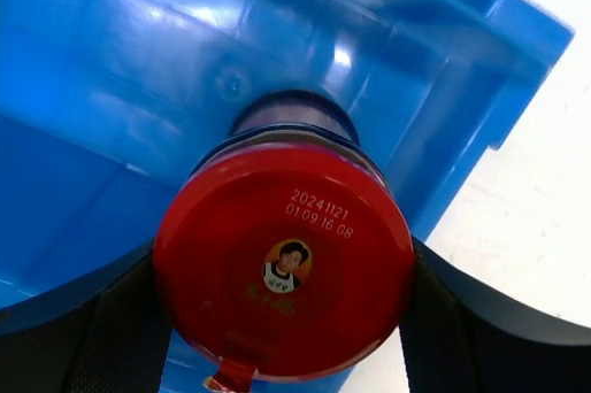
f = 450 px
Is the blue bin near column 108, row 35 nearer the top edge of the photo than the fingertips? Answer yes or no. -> Yes.
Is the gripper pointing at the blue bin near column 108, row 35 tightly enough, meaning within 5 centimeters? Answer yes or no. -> No.
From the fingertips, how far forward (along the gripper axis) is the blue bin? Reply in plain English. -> The remaining forward travel before the fingers are even with the blue bin is 10.9 centimeters.
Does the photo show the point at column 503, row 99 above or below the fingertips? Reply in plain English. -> In the photo, the point at column 503, row 99 is above the fingertips.
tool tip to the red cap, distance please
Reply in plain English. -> Distance from the fingertips to the red cap: 4.6 centimeters.
